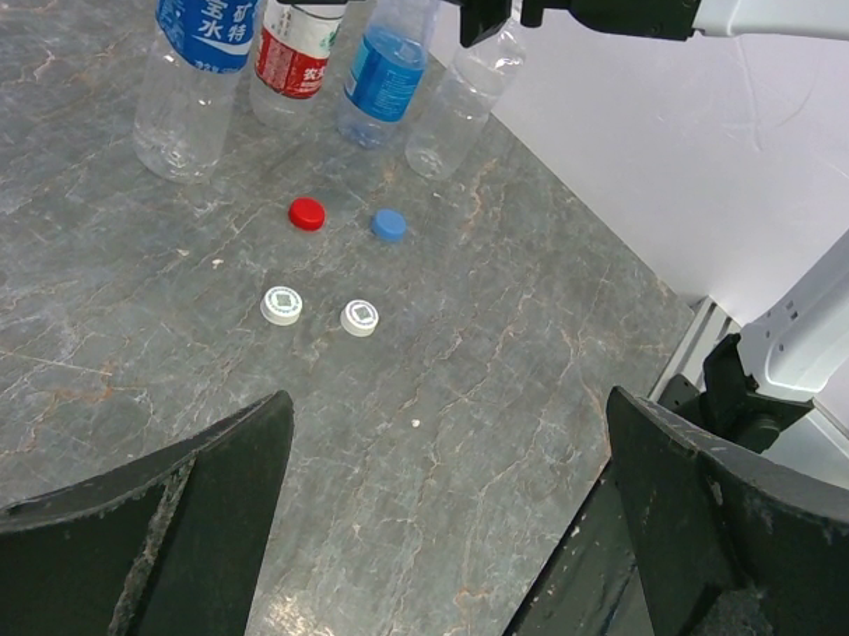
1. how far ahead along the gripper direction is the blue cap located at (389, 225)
Still 34.6 cm.
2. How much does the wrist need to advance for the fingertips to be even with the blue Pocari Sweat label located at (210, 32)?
30.3 cm ahead.
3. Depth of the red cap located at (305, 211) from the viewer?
Around 49.5 cm.
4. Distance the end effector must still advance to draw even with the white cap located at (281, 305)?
21.4 cm along the approach axis.
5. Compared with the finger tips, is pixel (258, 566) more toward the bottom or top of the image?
Pixel (258, 566) is nearer the bottom of the image than the finger tips.
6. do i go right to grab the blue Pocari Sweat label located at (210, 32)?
no
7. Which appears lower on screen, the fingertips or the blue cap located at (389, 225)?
In the picture, the fingertips appear lower than the blue cap located at (389, 225).
